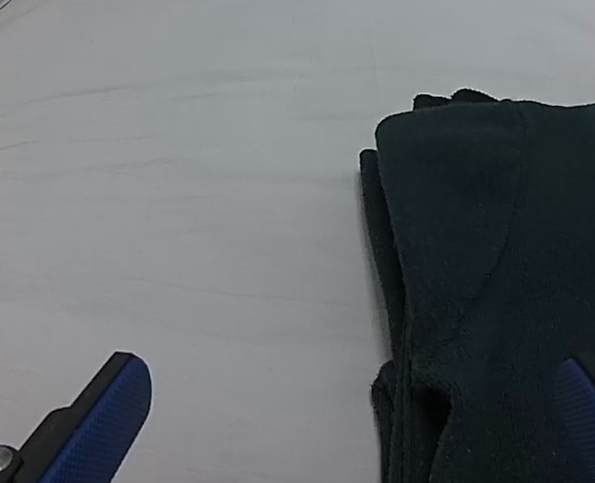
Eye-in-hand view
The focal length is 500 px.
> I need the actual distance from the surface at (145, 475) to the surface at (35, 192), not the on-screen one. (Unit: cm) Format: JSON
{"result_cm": 22.8}
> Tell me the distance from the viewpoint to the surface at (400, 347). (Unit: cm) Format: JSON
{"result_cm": 20.9}
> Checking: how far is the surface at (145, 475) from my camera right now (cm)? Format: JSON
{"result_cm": 19.8}
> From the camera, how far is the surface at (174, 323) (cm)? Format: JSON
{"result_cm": 24.2}
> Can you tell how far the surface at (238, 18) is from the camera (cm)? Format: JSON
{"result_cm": 44.1}
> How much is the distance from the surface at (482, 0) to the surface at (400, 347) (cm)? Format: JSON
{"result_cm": 37.9}
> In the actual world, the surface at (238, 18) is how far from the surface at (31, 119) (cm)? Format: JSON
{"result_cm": 22.0}
